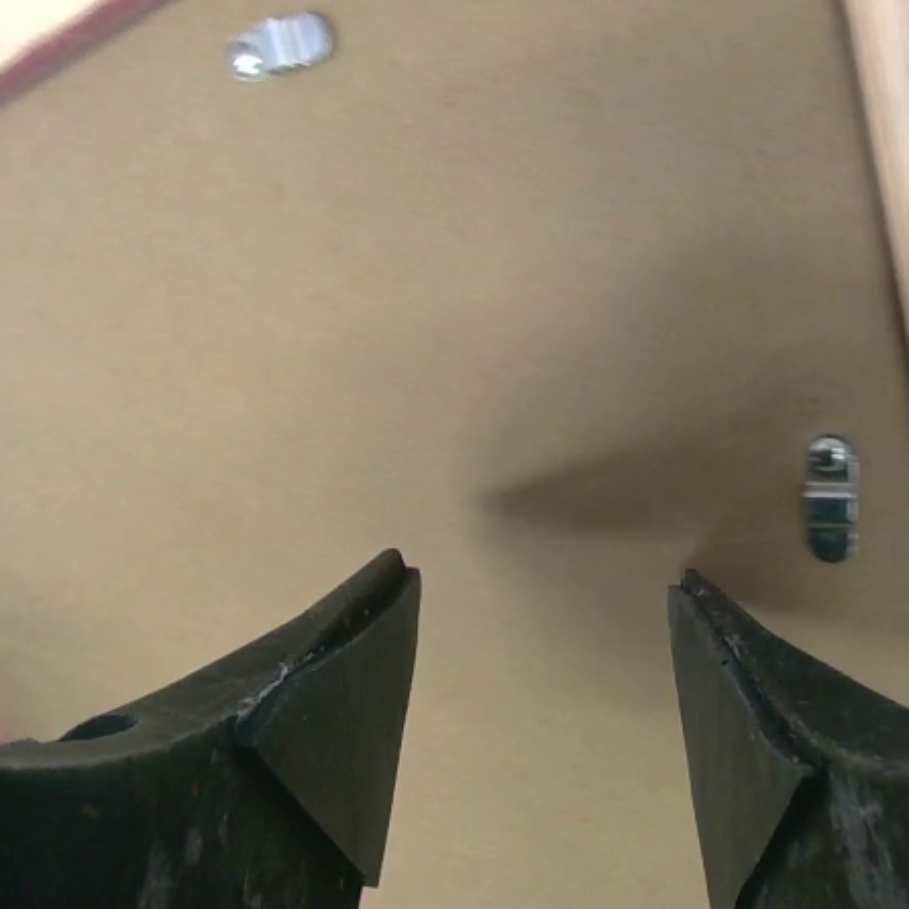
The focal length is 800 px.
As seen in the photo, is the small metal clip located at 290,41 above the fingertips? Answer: Yes.
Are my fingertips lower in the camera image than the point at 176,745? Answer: No.
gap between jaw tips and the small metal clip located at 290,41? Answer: 11 cm away.
